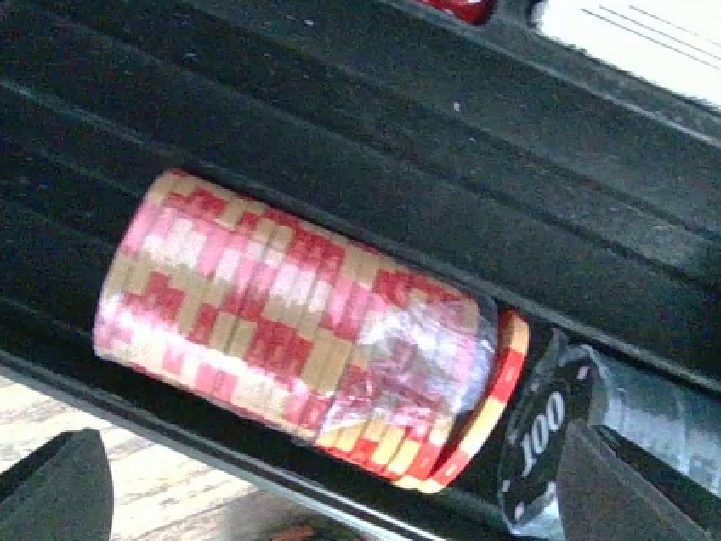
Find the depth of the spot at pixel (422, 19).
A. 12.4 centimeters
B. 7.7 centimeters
A. 12.4 centimeters
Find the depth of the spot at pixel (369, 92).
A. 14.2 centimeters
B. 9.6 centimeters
A. 14.2 centimeters
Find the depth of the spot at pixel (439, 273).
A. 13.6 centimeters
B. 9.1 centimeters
A. 13.6 centimeters
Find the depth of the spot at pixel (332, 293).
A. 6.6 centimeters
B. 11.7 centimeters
B. 11.7 centimeters
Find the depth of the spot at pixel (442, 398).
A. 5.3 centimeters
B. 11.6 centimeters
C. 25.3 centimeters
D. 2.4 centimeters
B. 11.6 centimeters
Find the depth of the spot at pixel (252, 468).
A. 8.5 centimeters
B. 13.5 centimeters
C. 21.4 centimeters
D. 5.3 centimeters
B. 13.5 centimeters
